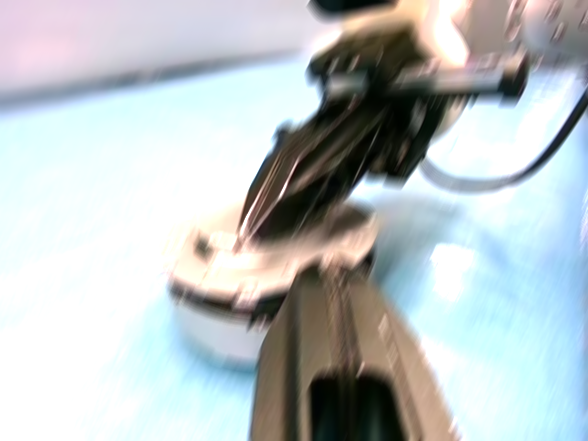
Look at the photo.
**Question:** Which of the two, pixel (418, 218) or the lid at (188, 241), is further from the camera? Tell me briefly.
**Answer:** Probably pixel (418, 218).

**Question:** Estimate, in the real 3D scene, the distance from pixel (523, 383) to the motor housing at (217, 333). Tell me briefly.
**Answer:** That's roughly 12.5 centimeters.

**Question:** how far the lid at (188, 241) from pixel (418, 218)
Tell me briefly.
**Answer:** approx 16.0 centimeters

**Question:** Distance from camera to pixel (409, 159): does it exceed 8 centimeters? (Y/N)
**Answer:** Y

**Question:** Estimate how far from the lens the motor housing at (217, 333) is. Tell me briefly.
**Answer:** Roughly 13.1 centimeters.

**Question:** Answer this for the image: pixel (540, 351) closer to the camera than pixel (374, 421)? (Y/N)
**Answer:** N

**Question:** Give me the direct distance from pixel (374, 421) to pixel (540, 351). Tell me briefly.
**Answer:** Close to 13.9 centimeters.

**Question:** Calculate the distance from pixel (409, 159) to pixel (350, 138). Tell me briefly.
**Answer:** Best guess: 4.1 centimeters.

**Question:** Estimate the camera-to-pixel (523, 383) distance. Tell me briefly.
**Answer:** About 14.5 centimeters.

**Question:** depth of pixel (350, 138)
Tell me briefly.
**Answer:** The depth is 13.1 centimeters.

